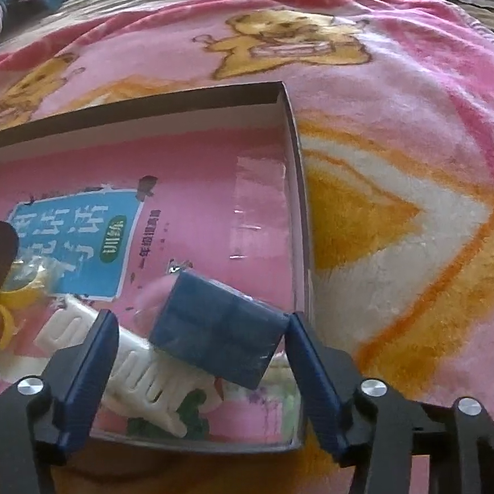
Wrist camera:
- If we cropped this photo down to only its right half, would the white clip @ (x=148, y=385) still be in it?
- no
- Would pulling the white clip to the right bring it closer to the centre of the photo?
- yes
